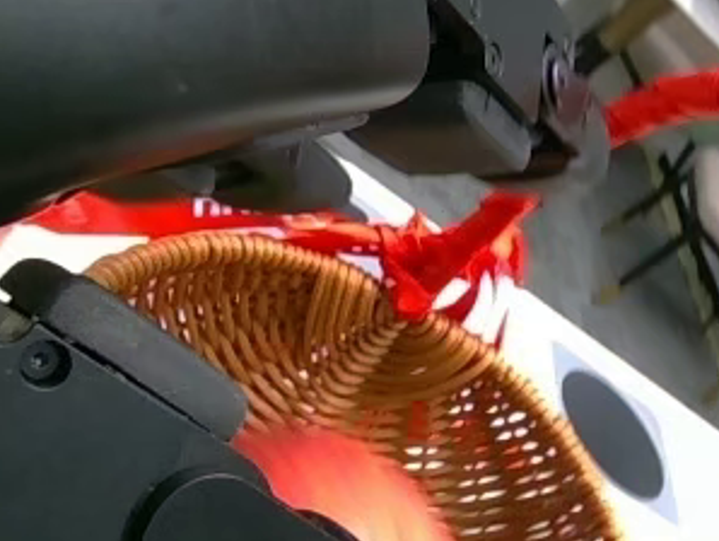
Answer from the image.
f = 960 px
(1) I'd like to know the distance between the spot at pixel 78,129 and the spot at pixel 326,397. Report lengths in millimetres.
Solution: 237 mm.
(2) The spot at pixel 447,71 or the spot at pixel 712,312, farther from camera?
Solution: The spot at pixel 712,312.
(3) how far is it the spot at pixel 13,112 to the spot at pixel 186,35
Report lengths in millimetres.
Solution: 14 mm.
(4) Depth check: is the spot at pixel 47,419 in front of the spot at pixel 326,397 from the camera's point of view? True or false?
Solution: True.
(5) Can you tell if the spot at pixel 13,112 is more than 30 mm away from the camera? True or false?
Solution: True.
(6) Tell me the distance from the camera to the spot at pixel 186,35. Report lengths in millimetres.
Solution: 71 mm.
